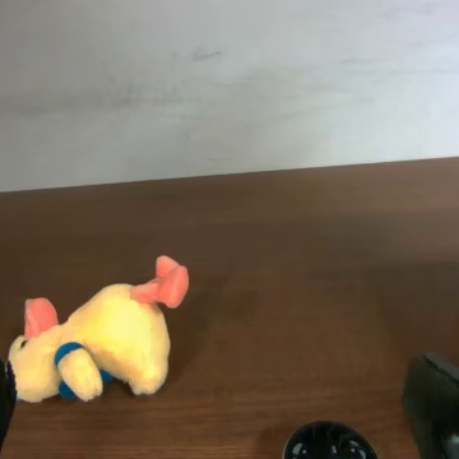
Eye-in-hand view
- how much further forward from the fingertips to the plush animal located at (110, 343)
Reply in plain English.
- The plush animal located at (110, 343) lies ahead of the gripper tips, along the gripper axis, by 14.9 centimetres.
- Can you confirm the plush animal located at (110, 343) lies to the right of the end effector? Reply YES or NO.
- NO
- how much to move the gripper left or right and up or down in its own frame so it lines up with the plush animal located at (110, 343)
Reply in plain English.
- The in-plane displacement from the gripper axis to the plush animal located at (110, 343) amounts to 6.9 centimetres to the left and 12.2 centimetres down.
